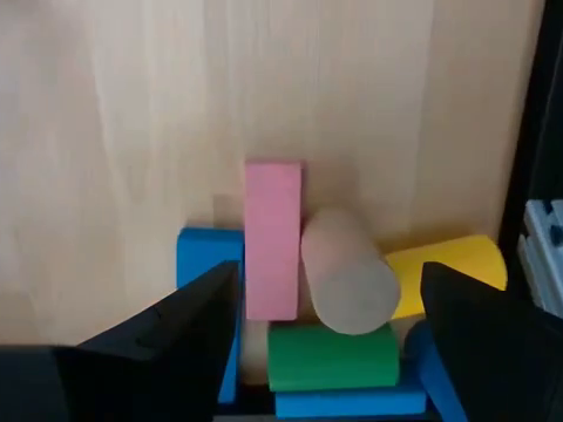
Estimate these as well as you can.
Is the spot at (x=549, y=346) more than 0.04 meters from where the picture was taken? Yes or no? yes
